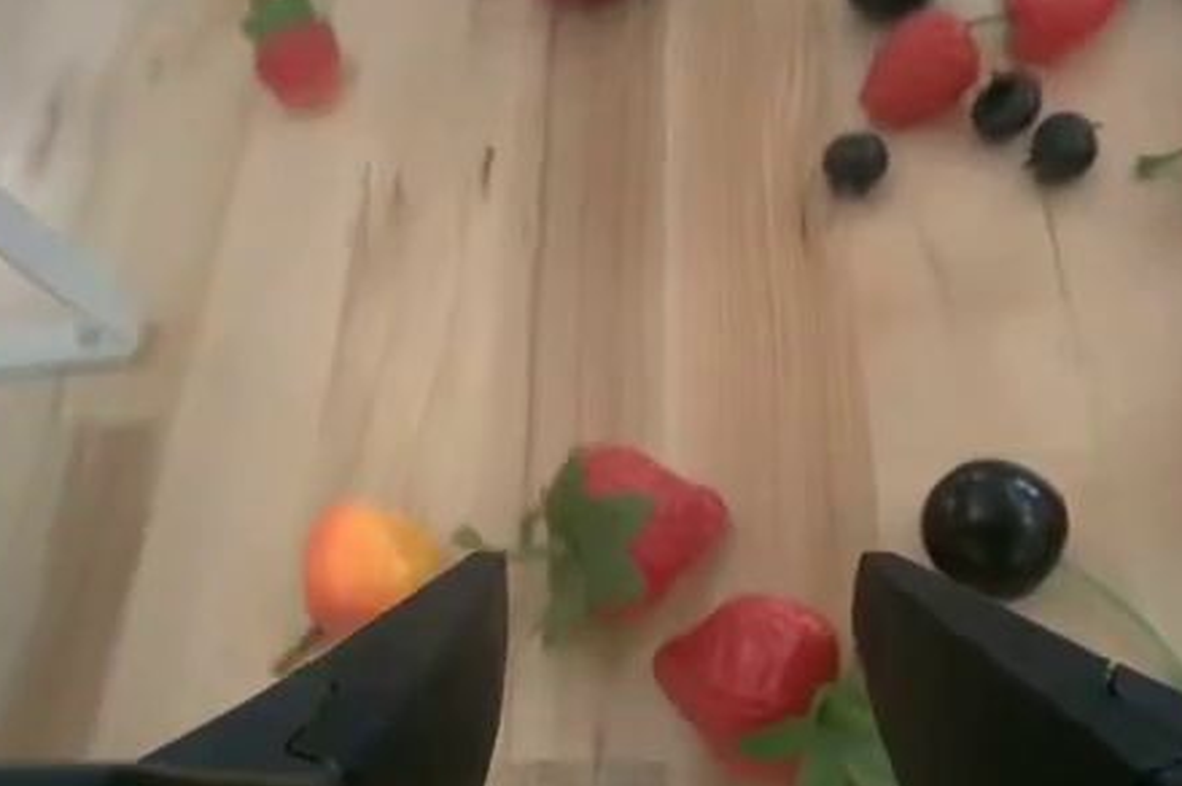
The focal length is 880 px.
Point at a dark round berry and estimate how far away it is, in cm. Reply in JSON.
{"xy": [1008, 98], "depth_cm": 19.9}
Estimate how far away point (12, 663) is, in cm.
20.6
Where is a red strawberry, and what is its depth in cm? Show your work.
Position in the image: (924, 68)
Edge pixels: (894, 24), (939, 113)
Apparent size = sqrt((939 - 894)^2 + (113 - 24)^2) = 100 px
True size: about 2.3 cm
Depth = focal length * true size / apparent size = 880 * 2.3 / 100 = 20.2 cm
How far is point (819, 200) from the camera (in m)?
0.21
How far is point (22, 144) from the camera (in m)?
0.29
